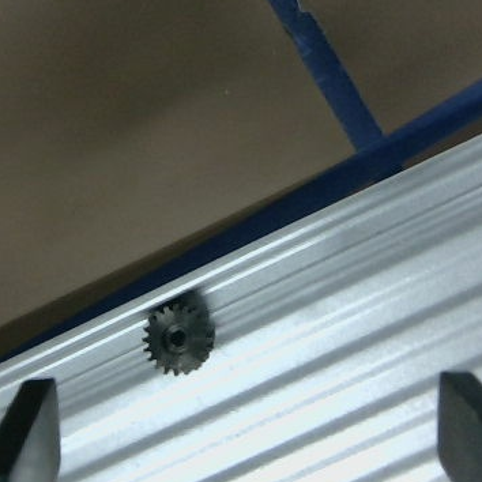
[request] Determine whether the gripper is lined up with the ribbed metal tray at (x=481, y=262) to a tolerance of 30mm. (yes/no)
[reply] No.
[request] What distance is the ribbed metal tray from the camera at?
[reply] 199mm.
